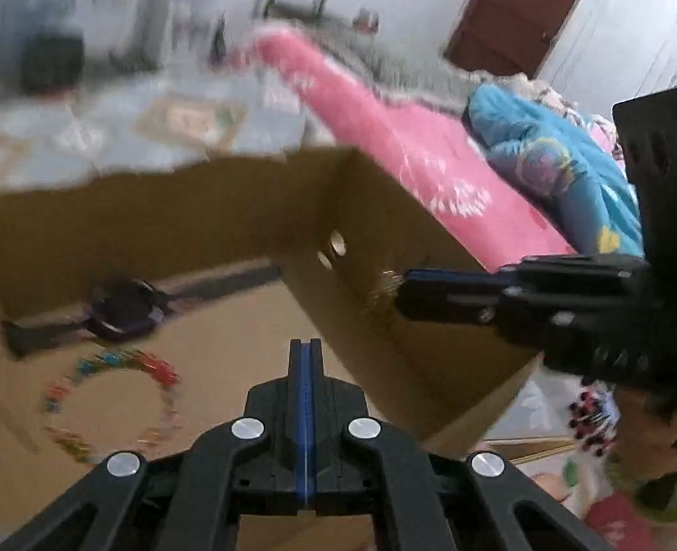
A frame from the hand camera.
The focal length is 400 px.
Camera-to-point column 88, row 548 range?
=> approx. 42 mm
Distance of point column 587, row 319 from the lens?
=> approx. 111 mm
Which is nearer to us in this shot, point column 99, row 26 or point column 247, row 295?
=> point column 247, row 295
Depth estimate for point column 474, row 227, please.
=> approx. 473 mm
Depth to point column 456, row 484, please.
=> approx. 72 mm
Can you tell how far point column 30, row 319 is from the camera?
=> approx. 211 mm
